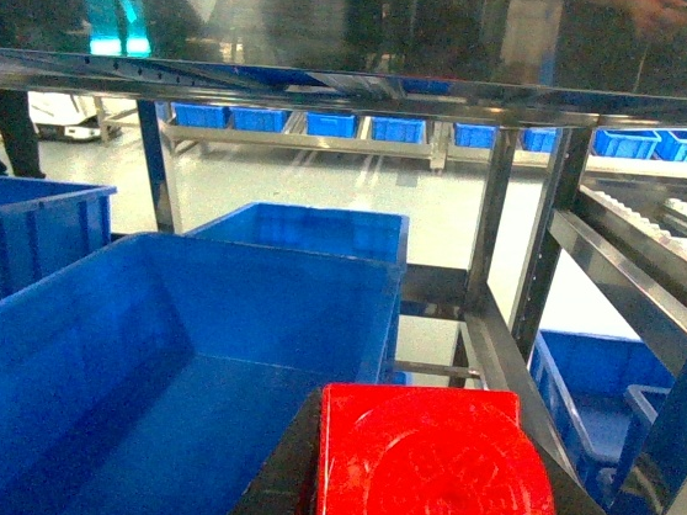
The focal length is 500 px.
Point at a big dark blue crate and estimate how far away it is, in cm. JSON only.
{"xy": [139, 383], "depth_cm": 58.1}
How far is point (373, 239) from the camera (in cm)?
100.4
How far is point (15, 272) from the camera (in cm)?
80.1
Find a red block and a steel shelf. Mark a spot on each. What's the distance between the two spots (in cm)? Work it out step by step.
Red block: pixel (429, 493), depth ≈ 6.5 cm
Steel shelf: pixel (495, 234), depth ≈ 94.5 cm
Gap in the image plane ≈ 30.0 cm
Depth gap = 94.5 - 6.5 = 88.0 cm
Distance = √(gap in the image plane² + depth gap²) = √(30.0² + 88.0²) = 93.0 cm
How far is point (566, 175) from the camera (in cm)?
85.0
